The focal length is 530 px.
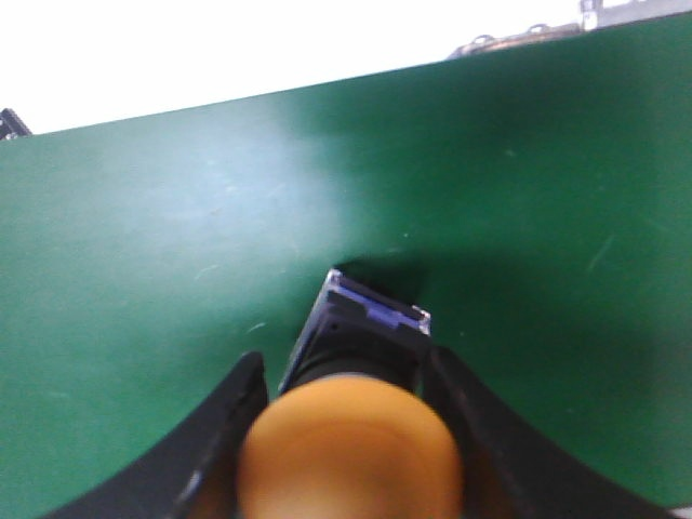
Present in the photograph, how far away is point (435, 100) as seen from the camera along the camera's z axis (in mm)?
150

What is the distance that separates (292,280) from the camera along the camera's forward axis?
161 mm

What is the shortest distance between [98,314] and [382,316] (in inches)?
3.73

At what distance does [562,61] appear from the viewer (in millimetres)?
147

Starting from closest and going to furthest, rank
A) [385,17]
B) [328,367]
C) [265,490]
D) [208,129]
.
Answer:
1. [265,490]
2. [328,367]
3. [208,129]
4. [385,17]

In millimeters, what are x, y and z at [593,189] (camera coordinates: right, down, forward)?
(72, -16, 153)

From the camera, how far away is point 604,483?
0.067m

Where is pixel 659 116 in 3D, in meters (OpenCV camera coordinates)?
(0.088, -0.036, 0.149)

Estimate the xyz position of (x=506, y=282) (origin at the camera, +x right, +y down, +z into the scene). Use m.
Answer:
(0.049, 0.011, 0.159)

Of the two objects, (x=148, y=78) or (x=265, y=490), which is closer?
(x=265, y=490)

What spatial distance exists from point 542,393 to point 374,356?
2.99 inches

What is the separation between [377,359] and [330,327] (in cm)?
1.3

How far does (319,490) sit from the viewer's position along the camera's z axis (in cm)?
7.8

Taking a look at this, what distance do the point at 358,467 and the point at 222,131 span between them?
0.347 feet

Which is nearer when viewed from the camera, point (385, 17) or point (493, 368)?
point (493, 368)

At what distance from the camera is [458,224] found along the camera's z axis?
156 millimetres

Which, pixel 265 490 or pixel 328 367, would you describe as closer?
pixel 265 490

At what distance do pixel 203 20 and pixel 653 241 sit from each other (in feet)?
0.595

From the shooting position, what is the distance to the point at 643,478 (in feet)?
0.557

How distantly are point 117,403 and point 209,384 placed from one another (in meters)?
0.031

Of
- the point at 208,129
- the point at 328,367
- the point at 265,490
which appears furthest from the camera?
the point at 208,129

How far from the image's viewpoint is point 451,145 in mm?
152

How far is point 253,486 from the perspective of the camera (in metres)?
0.080
